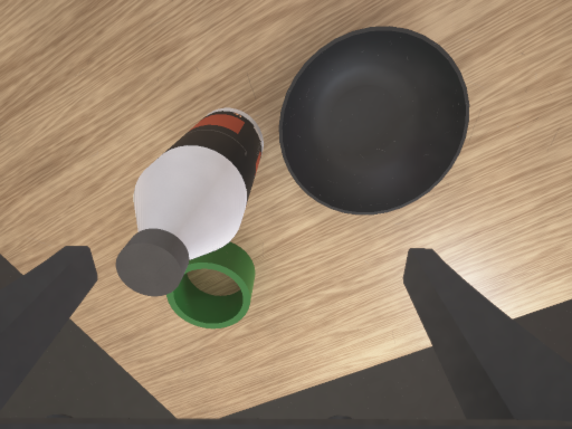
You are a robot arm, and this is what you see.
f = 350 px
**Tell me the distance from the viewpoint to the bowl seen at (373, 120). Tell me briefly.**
Maybe 33.5 cm.

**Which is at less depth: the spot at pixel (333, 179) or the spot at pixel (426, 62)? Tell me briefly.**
The spot at pixel (426, 62) is nearer.

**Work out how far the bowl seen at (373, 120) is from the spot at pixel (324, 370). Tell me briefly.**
About 35.2 cm apart.

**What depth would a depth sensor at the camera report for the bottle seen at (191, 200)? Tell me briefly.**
About 18.8 cm from the camera.

